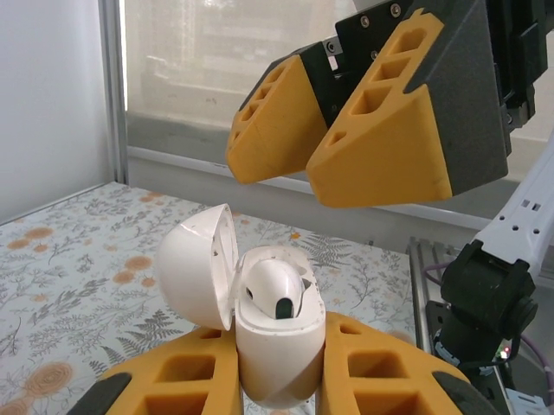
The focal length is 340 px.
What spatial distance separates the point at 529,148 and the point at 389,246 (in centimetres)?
34.0

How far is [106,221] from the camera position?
0.655 m

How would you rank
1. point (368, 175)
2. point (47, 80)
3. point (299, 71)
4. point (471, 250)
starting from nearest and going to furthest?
point (368, 175)
point (299, 71)
point (471, 250)
point (47, 80)

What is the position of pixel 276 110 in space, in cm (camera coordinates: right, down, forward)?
(0.1, -4.5, 15.6)

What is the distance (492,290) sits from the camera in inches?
13.77

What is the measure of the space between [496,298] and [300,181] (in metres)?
0.517

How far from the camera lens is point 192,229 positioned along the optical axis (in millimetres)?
76

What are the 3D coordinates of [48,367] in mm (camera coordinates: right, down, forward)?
(-237, 168, 355)

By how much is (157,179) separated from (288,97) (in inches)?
32.54

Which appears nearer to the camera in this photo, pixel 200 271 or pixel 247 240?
pixel 200 271

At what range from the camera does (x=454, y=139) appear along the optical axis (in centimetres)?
9.3

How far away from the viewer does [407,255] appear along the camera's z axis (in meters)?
0.667

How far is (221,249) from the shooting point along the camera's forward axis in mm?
80

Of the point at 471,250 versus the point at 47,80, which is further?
the point at 47,80

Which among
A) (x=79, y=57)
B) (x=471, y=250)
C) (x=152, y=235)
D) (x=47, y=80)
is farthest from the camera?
(x=79, y=57)

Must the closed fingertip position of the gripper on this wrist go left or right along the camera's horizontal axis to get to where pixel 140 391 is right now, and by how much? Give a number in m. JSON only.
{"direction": "left", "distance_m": 0.024}

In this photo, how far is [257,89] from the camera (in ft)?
0.545

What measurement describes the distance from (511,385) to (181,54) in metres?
0.847

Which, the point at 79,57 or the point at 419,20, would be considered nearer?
the point at 419,20

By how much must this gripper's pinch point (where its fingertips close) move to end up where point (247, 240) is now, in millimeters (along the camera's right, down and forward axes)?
(-52, 28, 556)

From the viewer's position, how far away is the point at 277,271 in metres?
0.073

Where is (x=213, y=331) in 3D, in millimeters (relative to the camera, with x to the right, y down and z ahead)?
(-14, 29, 80)

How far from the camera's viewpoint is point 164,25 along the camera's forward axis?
769 millimetres

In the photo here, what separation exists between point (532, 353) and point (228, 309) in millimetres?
556

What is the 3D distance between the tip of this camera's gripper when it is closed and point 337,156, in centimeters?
5.2

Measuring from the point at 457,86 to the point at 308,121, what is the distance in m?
0.083

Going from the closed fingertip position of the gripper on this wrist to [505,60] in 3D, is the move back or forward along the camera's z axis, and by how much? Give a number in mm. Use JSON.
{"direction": "forward", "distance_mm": 22}
